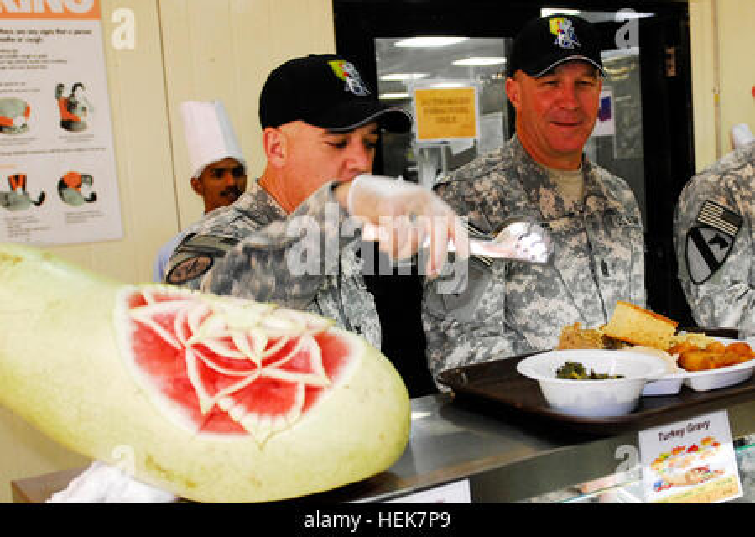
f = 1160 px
Q: From the camera, how far is the black baseball cap at [324, 96]?
A: Somewhere near 5.4 ft.
Q: I want to know how far the white bowl of food at [598, 388] is from the camera.
A: Somewhere near 4.4 ft.
Q: Does the serving tongs sit beyond the 8 ft mark from the camera?
A: no
